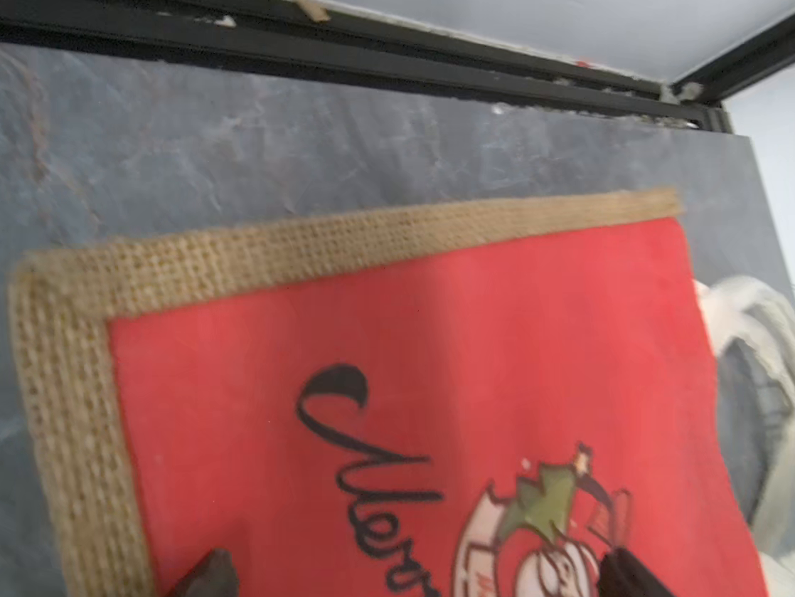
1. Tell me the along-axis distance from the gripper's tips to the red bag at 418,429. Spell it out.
Forty-two millimetres
